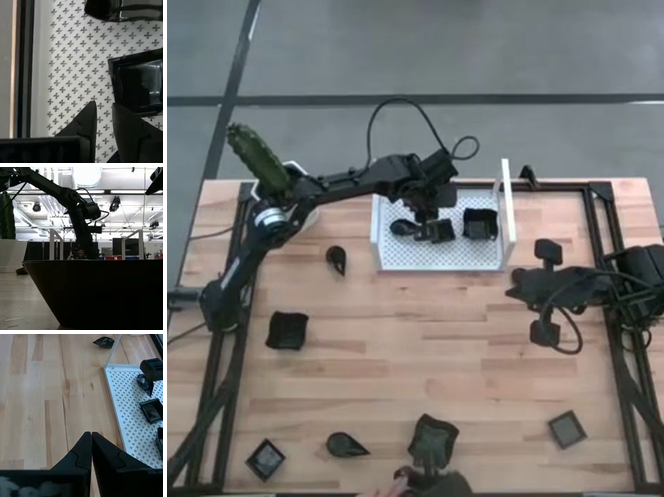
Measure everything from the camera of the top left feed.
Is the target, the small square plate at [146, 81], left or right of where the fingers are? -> For the small square plate at [146, 81], it's right.
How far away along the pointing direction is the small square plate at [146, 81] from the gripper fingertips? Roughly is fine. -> That'd be 5 cm.
